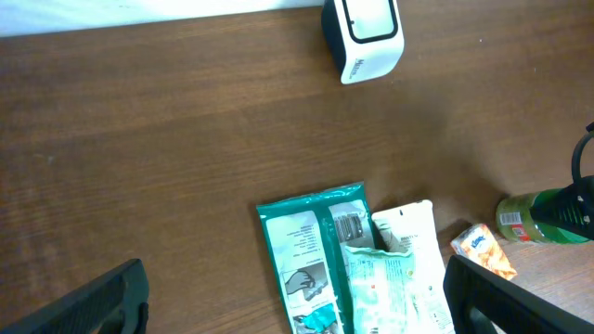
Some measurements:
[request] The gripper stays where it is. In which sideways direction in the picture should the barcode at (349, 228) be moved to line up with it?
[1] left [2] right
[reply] [1] left
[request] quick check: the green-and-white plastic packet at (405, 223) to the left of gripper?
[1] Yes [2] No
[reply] [2] No
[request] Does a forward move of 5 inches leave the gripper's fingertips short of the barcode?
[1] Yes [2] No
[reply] [1] Yes
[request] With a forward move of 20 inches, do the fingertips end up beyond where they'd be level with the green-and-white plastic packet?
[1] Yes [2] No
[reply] [1] Yes
